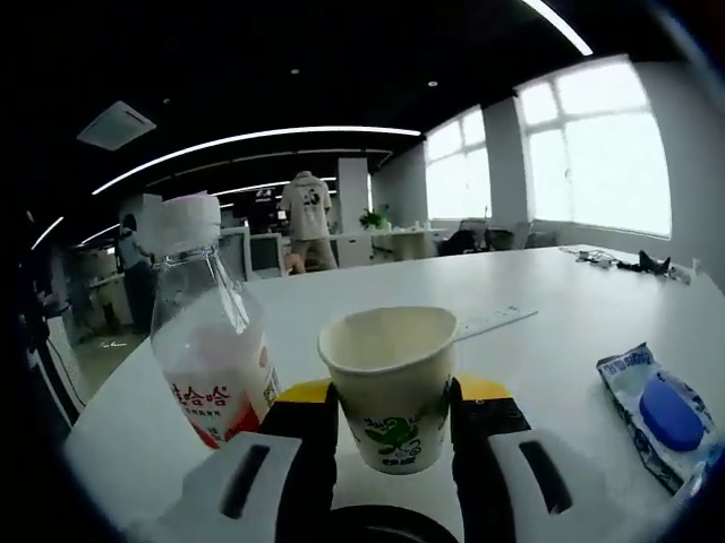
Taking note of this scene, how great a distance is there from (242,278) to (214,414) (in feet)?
4.42

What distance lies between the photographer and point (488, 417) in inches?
2.70

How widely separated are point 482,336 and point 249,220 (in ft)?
10.05

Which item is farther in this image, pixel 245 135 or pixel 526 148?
pixel 245 135

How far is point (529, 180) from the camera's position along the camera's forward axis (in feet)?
7.36

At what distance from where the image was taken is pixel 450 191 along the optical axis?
3.76 m

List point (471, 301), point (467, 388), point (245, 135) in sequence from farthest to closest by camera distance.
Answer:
point (245, 135)
point (471, 301)
point (467, 388)

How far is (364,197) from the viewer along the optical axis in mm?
5439

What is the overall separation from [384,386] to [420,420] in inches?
1.06

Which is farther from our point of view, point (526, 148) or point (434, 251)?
point (434, 251)

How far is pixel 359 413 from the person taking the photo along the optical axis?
0.09 m

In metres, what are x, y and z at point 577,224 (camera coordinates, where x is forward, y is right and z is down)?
(1.774, 1.893, -0.544)

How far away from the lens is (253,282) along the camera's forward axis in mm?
707

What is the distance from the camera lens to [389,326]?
0.434ft

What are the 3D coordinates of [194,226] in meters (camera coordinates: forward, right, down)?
(0.069, -0.073, -0.020)

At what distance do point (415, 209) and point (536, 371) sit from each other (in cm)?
491.6

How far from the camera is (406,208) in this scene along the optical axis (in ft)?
17.03
